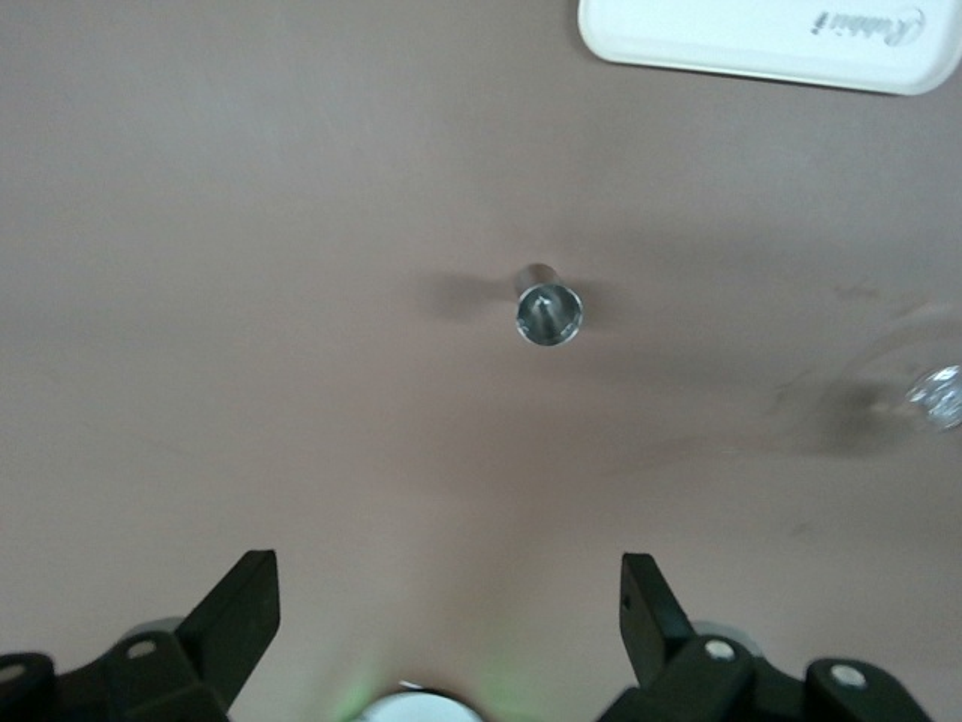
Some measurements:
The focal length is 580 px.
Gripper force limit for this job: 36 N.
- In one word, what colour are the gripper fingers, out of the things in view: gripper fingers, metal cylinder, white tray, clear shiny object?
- Black
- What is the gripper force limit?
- The gripper force limit is 36 N.
- Relative move from jaws to the point near (549, 309), in cm?
- 5.6 centimetres right / 8.1 centimetres up / 26.7 centimetres forward
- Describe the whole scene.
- Open black gripper jaws are at the bottom of a view of a plain greyish-beige surface. A small shiny metal cylinder is near the middle, with a white object with rounded corners and lettering at the top right. A clear, shiny object is partly visible at the right edge, and a pale rounded object is at the bottom.
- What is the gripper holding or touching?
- The gripper's jaws are open and it isn't holding anything.
